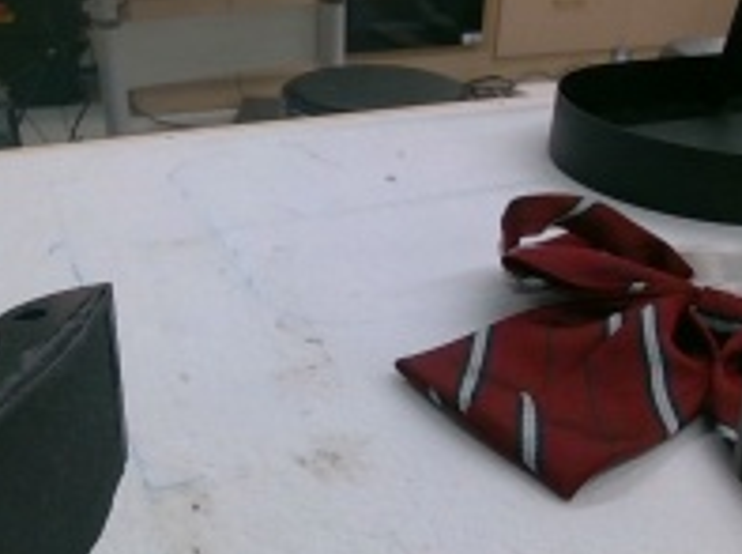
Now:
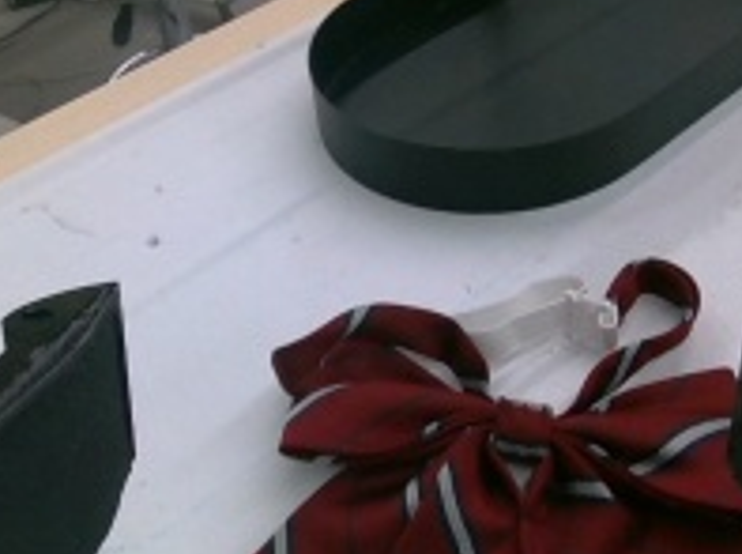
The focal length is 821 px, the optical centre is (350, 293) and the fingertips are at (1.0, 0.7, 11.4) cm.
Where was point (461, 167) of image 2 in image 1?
[674, 164]
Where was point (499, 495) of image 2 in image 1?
[694, 346]
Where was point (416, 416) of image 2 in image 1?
[625, 276]
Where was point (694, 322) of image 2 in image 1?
out of view
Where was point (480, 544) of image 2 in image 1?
[671, 371]
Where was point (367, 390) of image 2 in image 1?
[581, 251]
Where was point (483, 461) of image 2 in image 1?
[683, 319]
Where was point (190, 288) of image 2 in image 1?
[418, 206]
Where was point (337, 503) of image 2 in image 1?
[538, 322]
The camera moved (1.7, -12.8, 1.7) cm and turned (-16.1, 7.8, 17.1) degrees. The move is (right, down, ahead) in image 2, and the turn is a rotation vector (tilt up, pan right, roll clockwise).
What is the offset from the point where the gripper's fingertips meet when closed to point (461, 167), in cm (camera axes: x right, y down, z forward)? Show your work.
In image 1: (674, 164)
Lens distortion: small
With the camera's turn undone = (674, 164) rotated by (16.1, -7.8, -17.1) degrees = (488, -159)
Shift in y = -159 − 167 = -326 px
Pixels from centre = -159 − 293 = -452 px
Depth = (focal length × move down − pixels from centre × move ahead) / shift = (821 × (-12.8) − (-452) × 1.7) / (-326) = (-10508.8 − (-768.4)) / (-326) = -9740.4 / (-326) = 29.9 cm
Right of the camera = (x − centre x) × depth / focal length = (461 − 350) × 29.9 / 821 = 4.0 cm
Down from the camera = (y − centre y) × depth / focal length = (167 − 293) × 29.9 / 821 = -4.6 cm
Offset = (right, down, depth) − fingertips = (4.0, -4.6, 29.9) − (1.0, 0.7, 11.4) = (3.0, -5.3, 18.5) cm
Is that point where the fingertips would close? no
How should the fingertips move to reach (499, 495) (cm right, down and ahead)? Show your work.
In image 1: (694, 346)
Lens distortion: small
With the camera's turn undone = (694, 346) rotated by (16.1, -7.8, -17.1) degrees = (546, 31)
Shift in y = 31 − 495 = -464 px
Pixels from centre = 31 − 293 = -262 px
Depth = (focal length × move down − pixels from centre × move ahead) / shift = (821 × (-12.8) − (-262) × 1.7) / (-464) = (-10508.8 − (-445.4)) / (-464) = -10063.4 / (-464) = 21.7 cm
Right of the camera = (x − centre x) × depth / focal length = (499 − 350) × 21.7 / 821 = 3.9 cm
Down from the camera = (y − centre y) × depth / focal length = (495 − 293) × 21.7 / 821 = 5.3 cm
Offset = (right, down, depth) − fingertips = (3.9, 5.3, 21.7) − (1.0, 0.7, 11.4) = (2.9, 4.6, 10.3) cm
Is that point where the fingertips would close? no
